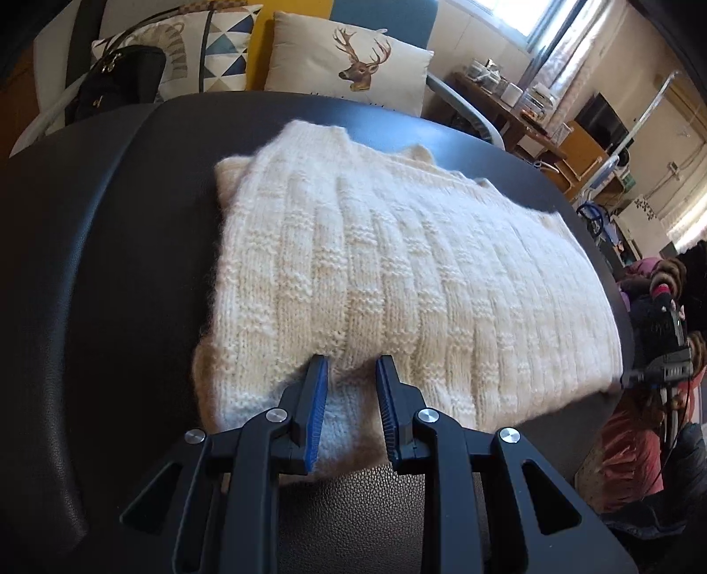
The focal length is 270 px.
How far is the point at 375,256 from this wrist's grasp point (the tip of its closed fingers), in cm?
5.5

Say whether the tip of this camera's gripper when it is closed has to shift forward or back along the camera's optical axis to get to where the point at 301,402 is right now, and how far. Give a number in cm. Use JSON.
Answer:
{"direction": "back", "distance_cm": 4.8}

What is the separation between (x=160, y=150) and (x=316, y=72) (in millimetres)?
576

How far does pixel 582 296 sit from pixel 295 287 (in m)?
0.268

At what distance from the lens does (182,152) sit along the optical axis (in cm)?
18.7

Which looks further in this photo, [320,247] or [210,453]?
[320,247]

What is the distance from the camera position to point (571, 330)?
16.8cm

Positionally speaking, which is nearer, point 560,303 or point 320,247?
point 320,247

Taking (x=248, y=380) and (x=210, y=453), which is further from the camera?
(x=248, y=380)

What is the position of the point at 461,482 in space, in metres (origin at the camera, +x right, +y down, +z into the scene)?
(0.027, 0.045, 0.049)

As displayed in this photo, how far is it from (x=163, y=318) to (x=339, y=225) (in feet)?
0.362

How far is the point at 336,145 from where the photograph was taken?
20.6 cm

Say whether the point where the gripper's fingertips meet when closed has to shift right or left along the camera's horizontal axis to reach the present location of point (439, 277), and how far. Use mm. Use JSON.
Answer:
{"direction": "right", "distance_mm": 49}

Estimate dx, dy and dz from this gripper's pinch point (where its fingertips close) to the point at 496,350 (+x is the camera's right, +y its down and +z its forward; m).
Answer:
(0.081, -0.004, 0.003)

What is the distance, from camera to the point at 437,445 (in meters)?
0.063

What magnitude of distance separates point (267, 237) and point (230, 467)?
0.100 meters

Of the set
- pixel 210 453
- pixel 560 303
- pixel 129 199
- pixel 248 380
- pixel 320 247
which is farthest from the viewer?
pixel 560 303

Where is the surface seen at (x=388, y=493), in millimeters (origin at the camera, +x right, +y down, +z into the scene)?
(21, 105, 115)

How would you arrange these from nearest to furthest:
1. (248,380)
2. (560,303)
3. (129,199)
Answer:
(248,380)
(129,199)
(560,303)

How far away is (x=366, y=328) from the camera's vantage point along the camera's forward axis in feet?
0.387

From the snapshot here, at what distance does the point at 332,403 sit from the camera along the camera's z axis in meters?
0.110

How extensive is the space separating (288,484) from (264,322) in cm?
8.0

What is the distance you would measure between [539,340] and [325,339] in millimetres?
144

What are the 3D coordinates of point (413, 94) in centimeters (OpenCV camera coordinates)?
(19.9, -62.1, 66.2)

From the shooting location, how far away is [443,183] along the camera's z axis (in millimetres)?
228

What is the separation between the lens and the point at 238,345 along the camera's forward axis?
0.100m

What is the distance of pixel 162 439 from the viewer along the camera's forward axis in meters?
0.097
